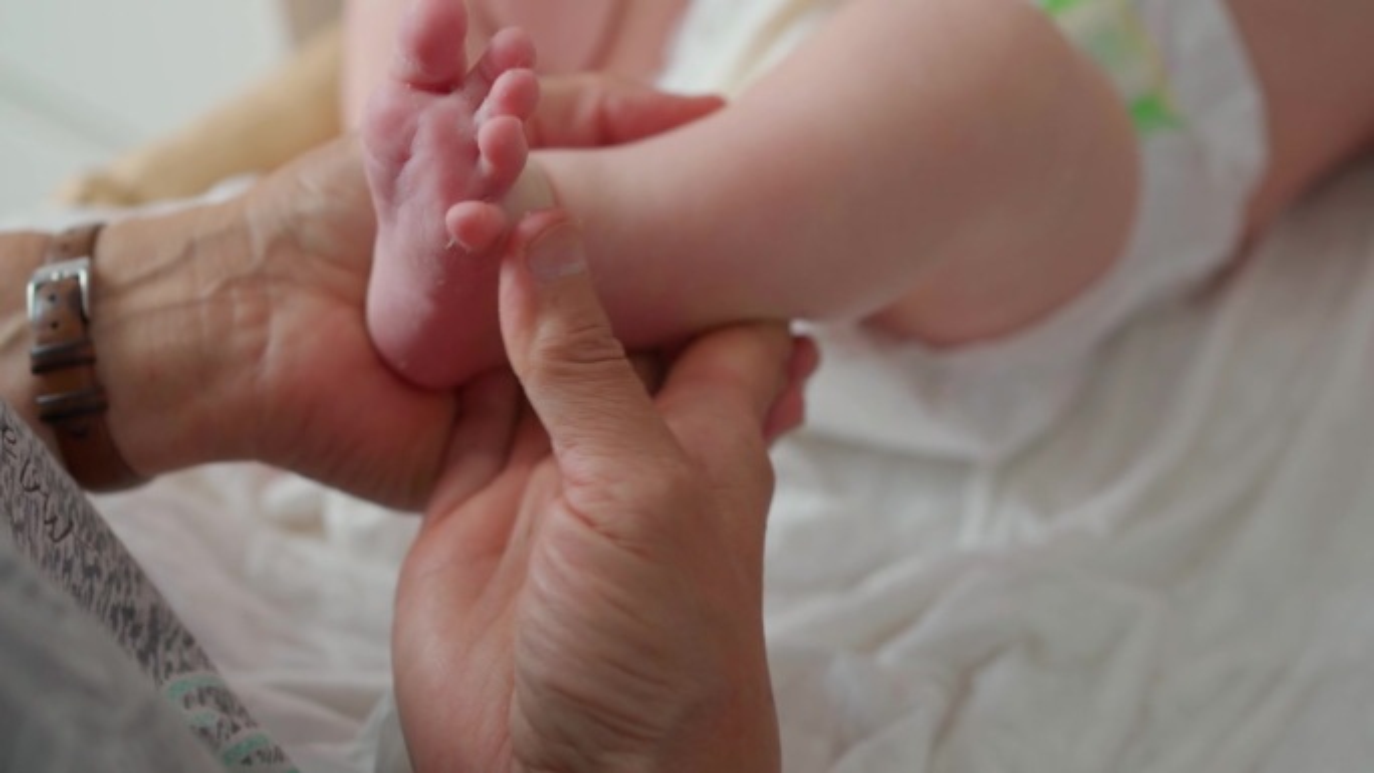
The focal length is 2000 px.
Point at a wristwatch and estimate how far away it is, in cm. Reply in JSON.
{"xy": [73, 364], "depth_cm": 46.5}
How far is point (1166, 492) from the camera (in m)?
0.56
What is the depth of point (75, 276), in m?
0.47
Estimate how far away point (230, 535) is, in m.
0.55
